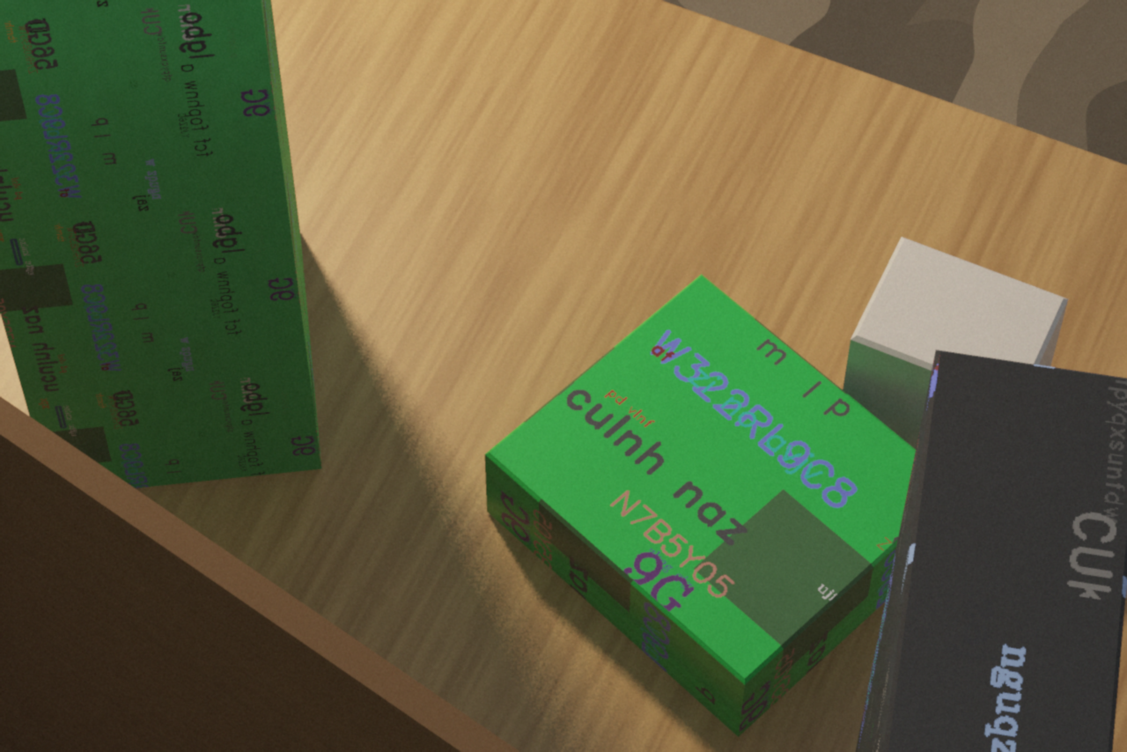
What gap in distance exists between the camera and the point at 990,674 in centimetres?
48.3

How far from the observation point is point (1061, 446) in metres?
0.51

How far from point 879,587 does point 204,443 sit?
0.515 ft

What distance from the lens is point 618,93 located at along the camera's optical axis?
75.5 centimetres

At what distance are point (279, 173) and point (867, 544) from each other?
0.16m

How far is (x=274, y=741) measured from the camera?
52.7 centimetres

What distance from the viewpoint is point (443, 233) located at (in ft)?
2.40

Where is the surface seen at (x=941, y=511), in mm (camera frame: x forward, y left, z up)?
(500, -64, -23)

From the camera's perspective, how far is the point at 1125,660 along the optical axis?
669 mm

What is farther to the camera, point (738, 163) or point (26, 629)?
point (738, 163)

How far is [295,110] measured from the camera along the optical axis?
0.75 m

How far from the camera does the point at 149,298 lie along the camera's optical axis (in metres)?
0.63

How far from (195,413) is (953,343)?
6.75 inches

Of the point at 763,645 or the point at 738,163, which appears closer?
the point at 763,645

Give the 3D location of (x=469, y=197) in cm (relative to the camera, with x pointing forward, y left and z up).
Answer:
(73.7, 2.3, 4.4)

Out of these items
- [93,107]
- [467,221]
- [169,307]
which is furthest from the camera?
[467,221]

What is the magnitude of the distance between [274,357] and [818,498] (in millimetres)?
125

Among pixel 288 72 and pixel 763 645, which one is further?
pixel 288 72

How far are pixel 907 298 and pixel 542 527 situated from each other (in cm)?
9.8

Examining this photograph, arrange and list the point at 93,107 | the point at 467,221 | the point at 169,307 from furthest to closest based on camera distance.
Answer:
the point at 467,221
the point at 169,307
the point at 93,107

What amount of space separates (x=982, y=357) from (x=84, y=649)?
178 mm

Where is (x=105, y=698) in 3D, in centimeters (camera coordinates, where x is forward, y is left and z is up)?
(57.6, 8.9, -6.3)

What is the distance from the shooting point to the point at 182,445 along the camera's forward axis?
67.8cm
